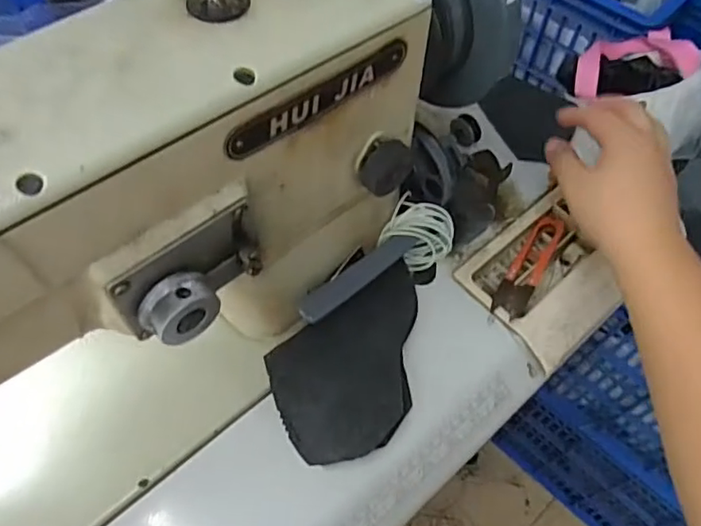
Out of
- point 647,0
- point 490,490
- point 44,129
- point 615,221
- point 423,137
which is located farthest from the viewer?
point 647,0

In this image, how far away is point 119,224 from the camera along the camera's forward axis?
249 mm

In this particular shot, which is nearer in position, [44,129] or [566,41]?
[44,129]

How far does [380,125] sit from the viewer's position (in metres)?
0.34

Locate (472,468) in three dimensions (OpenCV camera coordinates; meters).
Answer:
(0.222, 0.374, 1.055)

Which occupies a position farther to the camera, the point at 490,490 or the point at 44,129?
the point at 490,490

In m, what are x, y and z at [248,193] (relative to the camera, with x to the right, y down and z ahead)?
(-0.052, -0.035, 0.294)

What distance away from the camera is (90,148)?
22.5cm

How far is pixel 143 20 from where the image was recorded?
259mm

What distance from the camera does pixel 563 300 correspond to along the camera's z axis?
45.3 centimetres

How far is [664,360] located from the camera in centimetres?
34.6

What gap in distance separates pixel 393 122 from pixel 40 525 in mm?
336

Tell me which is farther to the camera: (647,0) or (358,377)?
(647,0)

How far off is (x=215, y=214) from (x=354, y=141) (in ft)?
0.32

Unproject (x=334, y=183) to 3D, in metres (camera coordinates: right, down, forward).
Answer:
(-0.010, -0.048, 0.345)

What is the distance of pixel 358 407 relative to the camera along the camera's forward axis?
392mm

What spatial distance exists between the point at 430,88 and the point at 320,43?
138mm

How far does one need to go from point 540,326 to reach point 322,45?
27.5 centimetres

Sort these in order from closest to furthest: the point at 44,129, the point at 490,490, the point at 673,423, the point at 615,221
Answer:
the point at 44,129 < the point at 673,423 < the point at 615,221 < the point at 490,490

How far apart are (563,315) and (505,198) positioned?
4.39 inches

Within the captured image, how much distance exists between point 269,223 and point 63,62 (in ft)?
0.42

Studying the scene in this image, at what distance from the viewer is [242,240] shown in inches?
12.24

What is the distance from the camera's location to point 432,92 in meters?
0.39
